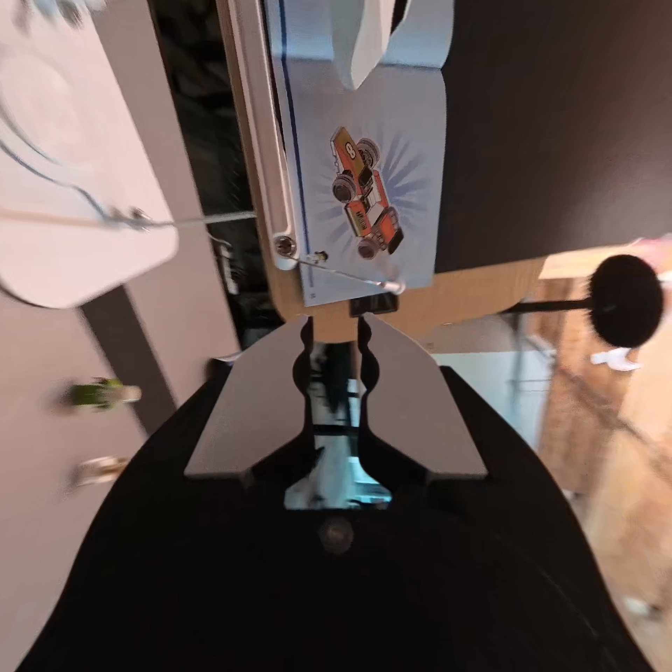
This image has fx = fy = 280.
camera to the bar seen at (x=261, y=145) distance pls
Answer: About 148 millimetres
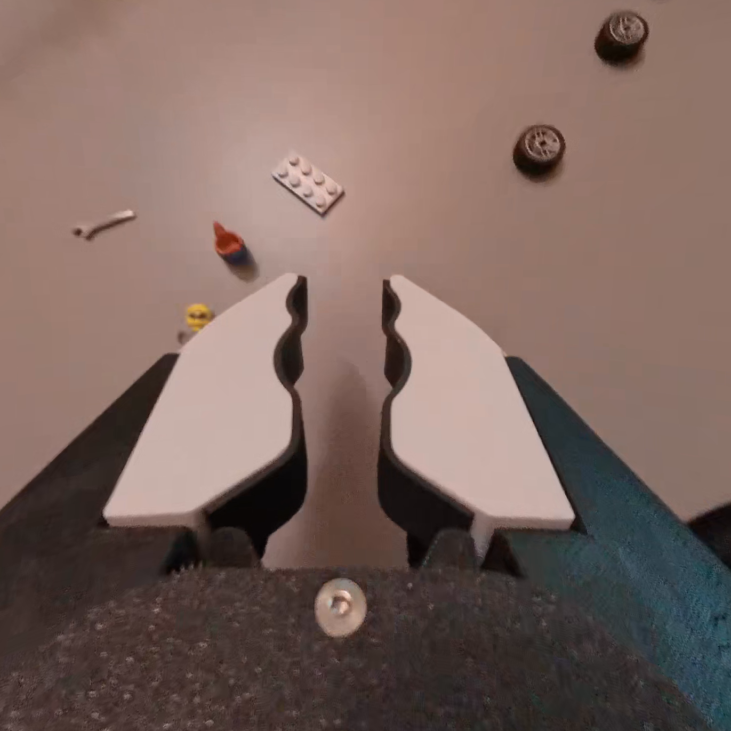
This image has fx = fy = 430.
camera to the small wrench seen at (x=104, y=223) distance pls
Answer: About 193 millimetres
